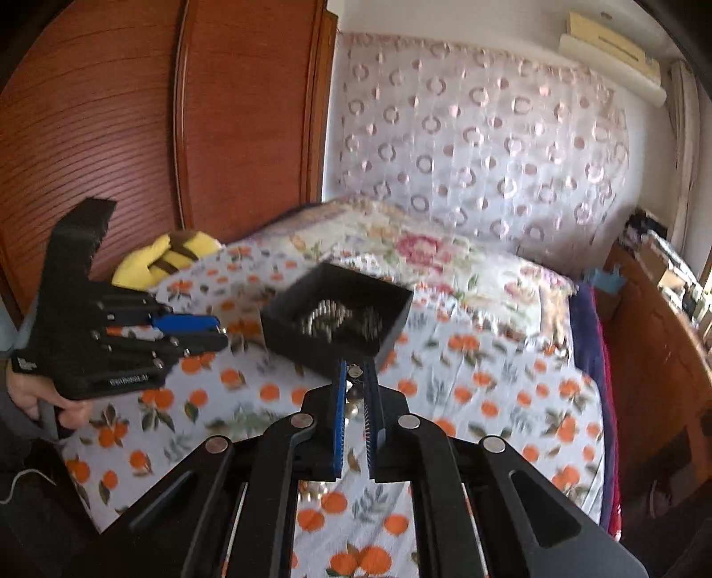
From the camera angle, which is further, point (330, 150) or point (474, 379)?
point (330, 150)

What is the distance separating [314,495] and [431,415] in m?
0.14

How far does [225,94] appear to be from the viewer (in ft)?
2.31

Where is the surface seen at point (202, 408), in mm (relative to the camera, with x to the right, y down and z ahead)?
(-149, 107, 225)

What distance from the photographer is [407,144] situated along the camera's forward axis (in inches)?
71.91

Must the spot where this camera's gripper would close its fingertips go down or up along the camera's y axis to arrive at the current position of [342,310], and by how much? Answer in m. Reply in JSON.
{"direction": "up", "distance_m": 0.024}

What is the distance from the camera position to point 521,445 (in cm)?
21.3

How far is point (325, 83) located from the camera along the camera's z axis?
172.8 cm

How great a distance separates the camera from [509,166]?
1541 millimetres

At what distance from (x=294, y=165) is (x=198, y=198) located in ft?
1.85

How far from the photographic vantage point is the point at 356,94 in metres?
1.76

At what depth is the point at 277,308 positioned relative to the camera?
11.35 inches

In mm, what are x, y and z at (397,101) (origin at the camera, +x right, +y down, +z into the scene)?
(326, -1507, 1665)

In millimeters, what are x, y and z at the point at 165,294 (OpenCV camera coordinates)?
(-296, -9, 356)

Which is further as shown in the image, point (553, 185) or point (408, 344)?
point (553, 185)

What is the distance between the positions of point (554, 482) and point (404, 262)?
0.94m

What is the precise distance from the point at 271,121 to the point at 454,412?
1230 mm

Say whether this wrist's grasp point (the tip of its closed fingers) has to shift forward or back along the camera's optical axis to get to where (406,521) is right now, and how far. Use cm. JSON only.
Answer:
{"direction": "forward", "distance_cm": 3.2}

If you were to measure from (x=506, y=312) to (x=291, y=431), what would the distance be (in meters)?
0.94

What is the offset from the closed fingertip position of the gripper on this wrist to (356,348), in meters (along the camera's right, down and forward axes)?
(0.001, 0.016, 0.164)

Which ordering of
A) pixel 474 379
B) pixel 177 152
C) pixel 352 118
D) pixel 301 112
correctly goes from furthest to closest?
pixel 352 118, pixel 301 112, pixel 177 152, pixel 474 379

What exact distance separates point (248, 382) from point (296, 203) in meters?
1.27

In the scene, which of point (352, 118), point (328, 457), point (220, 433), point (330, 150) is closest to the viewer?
point (328, 457)

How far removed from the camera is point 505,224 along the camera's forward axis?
1.77 metres

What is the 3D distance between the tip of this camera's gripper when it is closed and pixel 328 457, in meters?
0.06

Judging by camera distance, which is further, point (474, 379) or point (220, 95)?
point (220, 95)

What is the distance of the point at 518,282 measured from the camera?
3.329 ft
